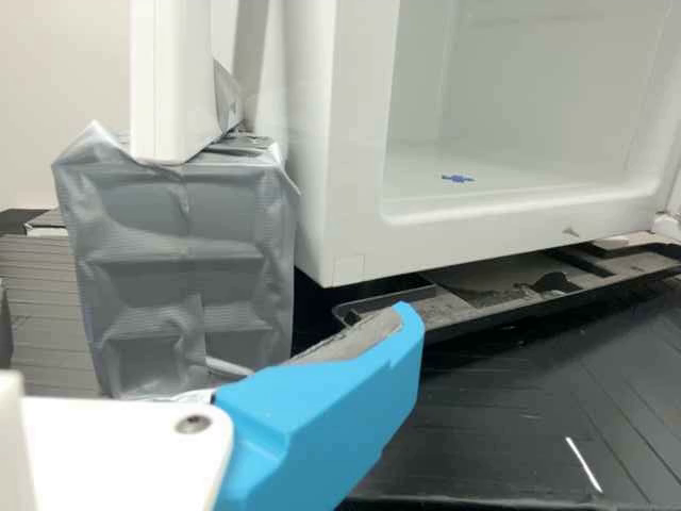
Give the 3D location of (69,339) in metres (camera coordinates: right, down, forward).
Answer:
(-0.156, 0.048, 0.266)

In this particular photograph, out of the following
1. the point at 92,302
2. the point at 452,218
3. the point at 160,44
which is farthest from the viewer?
the point at 452,218

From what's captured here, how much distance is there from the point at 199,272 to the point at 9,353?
5.33 inches

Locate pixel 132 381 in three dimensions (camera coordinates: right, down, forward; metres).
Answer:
(-0.095, 0.057, 0.210)

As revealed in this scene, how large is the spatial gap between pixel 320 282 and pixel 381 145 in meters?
0.08

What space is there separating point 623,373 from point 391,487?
159 mm

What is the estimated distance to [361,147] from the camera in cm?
22.4

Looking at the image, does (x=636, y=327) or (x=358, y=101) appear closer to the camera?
(x=358, y=101)

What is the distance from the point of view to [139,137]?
0.17 m

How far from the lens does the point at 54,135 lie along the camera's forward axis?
31.58 inches

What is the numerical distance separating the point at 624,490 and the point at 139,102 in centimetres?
23.6

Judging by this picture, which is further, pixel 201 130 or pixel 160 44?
pixel 201 130

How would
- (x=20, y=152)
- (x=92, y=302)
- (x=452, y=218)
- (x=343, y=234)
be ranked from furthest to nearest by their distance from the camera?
1. (x=20, y=152)
2. (x=452, y=218)
3. (x=343, y=234)
4. (x=92, y=302)

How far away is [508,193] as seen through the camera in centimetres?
31.1

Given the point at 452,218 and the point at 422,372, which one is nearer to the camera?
the point at 422,372

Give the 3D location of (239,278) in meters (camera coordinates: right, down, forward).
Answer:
(-0.046, 0.010, 0.204)

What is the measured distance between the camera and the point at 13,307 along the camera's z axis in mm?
298

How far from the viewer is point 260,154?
0.20 metres

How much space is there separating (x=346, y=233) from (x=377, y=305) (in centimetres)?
4.6

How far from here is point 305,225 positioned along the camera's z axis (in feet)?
0.79

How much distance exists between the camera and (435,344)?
10.61 inches

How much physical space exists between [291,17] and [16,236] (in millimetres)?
338

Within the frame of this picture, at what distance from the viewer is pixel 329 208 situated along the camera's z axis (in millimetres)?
228
